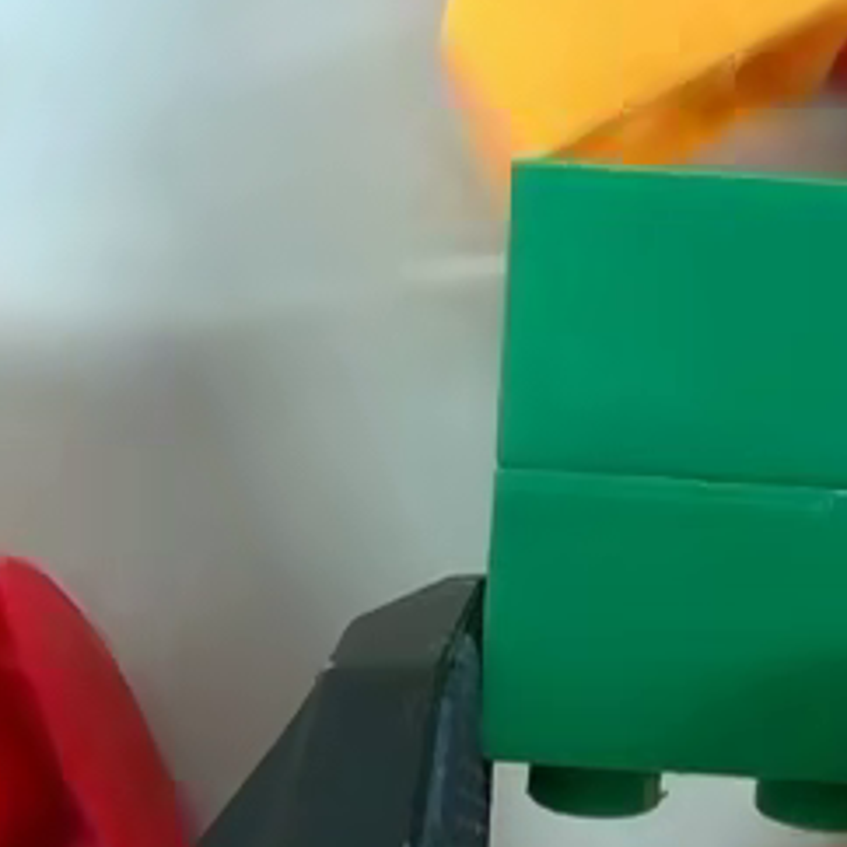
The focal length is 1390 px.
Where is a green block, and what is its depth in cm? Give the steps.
Position in the image: (719, 327)
Opposite edges: (744, 480), (765, 176)
Span in the image = sqrt((765 - 744)^2 + (480 - 176)^2) = 305 px
True span ≈ 2.0 cm
Distance = focal length * true span / span in the image = 1390 * 2.0 / 305 = 9.1 cm
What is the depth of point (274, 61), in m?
0.13
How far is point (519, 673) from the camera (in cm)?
9.3
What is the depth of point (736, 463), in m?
0.09
